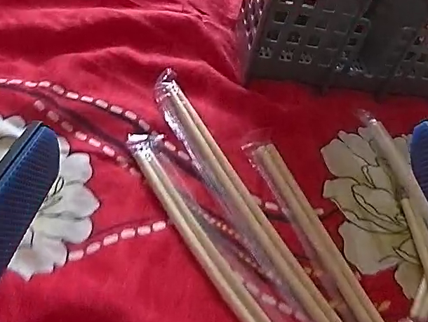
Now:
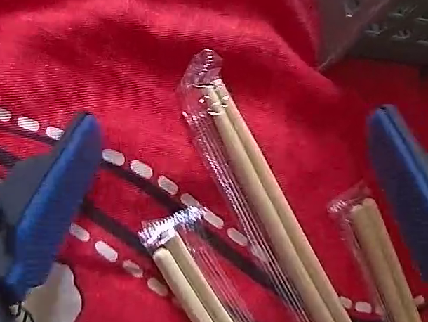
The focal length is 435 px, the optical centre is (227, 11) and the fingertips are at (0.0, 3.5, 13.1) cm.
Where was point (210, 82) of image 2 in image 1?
[170, 84]
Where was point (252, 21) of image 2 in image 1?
[196, 58]
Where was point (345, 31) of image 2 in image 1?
[247, 57]
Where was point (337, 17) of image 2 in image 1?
[245, 53]
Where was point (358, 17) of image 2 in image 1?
[252, 49]
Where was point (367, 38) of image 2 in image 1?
[260, 60]
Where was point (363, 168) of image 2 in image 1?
[267, 131]
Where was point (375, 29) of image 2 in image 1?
[264, 54]
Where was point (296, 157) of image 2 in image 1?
[223, 122]
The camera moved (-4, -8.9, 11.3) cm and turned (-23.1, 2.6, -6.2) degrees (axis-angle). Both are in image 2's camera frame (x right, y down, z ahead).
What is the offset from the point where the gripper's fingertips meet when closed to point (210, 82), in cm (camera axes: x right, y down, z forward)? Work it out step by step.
Match in image 1: (170, 84)
Lens distortion: small
Without the rotation = (170, 84) rotated by (23.1, -2.6, 6.2) degrees = (150, -102)
Parallax in y = -102 − 82 = -184 px
Pixels from centre = -102 − 11 = -113 px
Depth = (focal length × move down − pixels from centre × move ahead) ÷ parallax = (435 × (-8.9) − (-113) × 11.3) ÷ (-184) = (-3871.5 − (-1276.9)) ÷ (-184) = -2594.6 ÷ (-184) = 14.1 cm
Right of the camera = (x − centre x) × depth ÷ focal length = (210 − 227) × 14.1 ÷ 435 = -0.6 cm
Down from the camera = (y − centre y) × depth ÷ focal length = (82 − 11) × 14.1 ÷ 435 = 2.3 cm
From the fingertips = (right, down, depth) − fingertips = (-0.6, 2.3, 14.1) − (0.0, 3.5, 13.1) = (-0.6, -1.2, 1.0) cm
Between the fingers? maybe
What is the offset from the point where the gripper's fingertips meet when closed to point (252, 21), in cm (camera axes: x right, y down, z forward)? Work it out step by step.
Match in image 1: (196, 58)
Lens distortion: small
Without the rotation = (196, 58) rotated by (23.1, -2.6, 6.2) degrees = (179, -126)
Parallax in y = -126 − 21 = -147 px
Pixels from centre = -126 − 11 = -137 px
Depth = (focal length × move down − pixels from centre × move ahead) ÷ parallax = (435 × (-8.9) − (-137) × 11.3) ÷ (-147) = (-3871.5 − (-1548.1)) ÷ (-147) = -2323.4 ÷ (-147) = 15.8 cm
Right of the camera = (x − centre x) × depth ÷ focal length = (252 − 227) × 15.8 ÷ 435 = 0.9 cm
Down from the camera = (y − centre y) × depth ÷ focal length = (21 − 11) × 15.8 ÷ 435 = 0.4 cm
From the fingertips = (right, down, depth) − fingertips = (0.9, 0.4, 15.8) − (0.0, 3.5, 13.1) = (0.9, -3.1, 2.7) cm
Between the fingers? no
